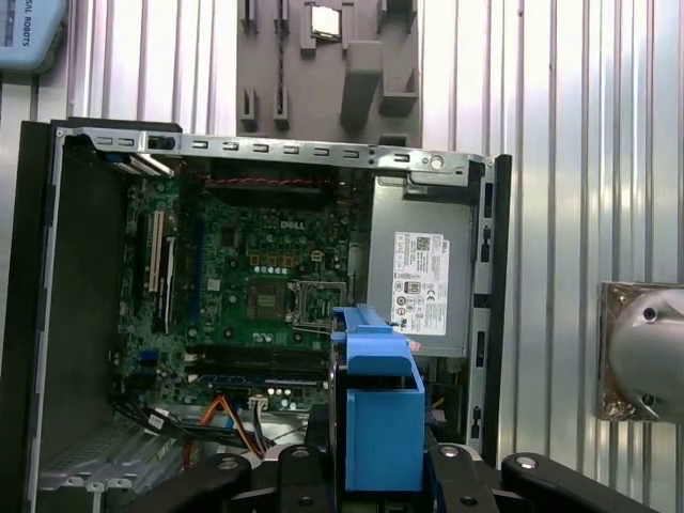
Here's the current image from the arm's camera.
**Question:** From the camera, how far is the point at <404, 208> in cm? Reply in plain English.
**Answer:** Its depth is about 32.7 cm.

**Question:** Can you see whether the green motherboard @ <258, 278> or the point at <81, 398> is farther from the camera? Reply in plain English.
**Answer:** The green motherboard @ <258, 278>, by depth.

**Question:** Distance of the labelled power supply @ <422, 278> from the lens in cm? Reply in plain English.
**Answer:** 32.5 cm or so.

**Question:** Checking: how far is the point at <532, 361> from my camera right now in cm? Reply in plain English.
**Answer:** It's roughly 49.1 cm from the lens.

